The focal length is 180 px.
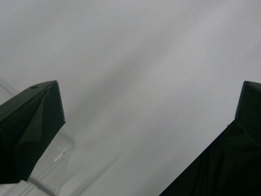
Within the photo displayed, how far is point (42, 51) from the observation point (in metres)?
0.16

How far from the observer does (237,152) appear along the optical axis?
0.952ft

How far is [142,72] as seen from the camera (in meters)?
0.18

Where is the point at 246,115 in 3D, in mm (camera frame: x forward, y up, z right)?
(82, -9, 57)

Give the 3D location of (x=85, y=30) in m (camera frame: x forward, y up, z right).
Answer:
(0.161, 0.060, -0.039)

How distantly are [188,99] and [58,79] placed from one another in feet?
0.43

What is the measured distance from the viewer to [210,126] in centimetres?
20.3

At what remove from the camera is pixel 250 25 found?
7.45 inches

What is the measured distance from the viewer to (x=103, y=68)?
0.17 metres

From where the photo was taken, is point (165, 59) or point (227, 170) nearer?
point (165, 59)

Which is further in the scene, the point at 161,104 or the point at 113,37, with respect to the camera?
the point at 161,104

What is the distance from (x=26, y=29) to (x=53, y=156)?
11.7 centimetres

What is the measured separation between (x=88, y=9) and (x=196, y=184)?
29.8 cm

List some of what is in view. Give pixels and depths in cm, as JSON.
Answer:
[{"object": "tray", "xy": [56, 163], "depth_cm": 17.8}]

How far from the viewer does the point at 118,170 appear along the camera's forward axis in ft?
0.63

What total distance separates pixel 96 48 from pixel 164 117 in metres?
0.10

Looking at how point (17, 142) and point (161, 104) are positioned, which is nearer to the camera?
point (17, 142)

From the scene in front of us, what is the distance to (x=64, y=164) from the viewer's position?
18.0cm
